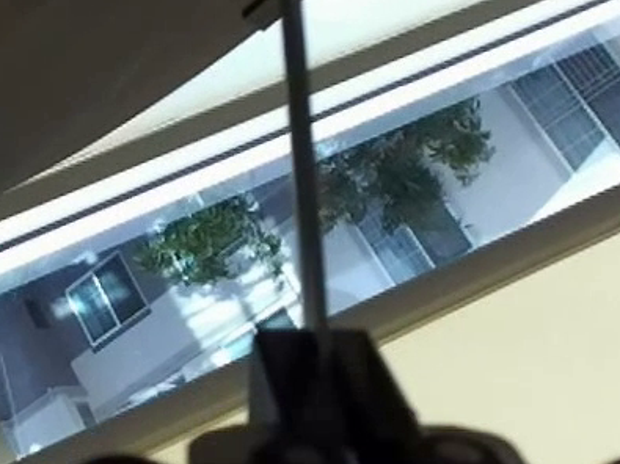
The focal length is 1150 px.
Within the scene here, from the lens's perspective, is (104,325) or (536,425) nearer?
(536,425)

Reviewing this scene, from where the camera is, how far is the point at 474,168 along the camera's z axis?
1.250m

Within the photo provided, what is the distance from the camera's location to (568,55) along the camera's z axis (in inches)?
52.70

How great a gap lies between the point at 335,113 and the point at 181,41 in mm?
639

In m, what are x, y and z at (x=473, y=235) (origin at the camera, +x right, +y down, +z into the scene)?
(0.159, 0.005, 1.210)

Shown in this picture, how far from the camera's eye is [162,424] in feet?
2.910

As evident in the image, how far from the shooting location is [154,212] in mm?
1152

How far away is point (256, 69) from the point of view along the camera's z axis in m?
1.085

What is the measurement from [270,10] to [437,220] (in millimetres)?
657

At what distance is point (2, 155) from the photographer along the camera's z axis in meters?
0.569

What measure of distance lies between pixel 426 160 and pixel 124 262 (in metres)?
0.337

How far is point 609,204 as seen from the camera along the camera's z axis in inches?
41.96

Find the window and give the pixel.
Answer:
(217, 240)

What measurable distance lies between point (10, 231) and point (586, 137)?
2.060ft

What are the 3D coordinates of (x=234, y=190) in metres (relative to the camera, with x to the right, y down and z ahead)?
(-0.080, -0.043, 1.198)

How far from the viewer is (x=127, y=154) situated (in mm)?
1073

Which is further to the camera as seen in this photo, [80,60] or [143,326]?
[143,326]
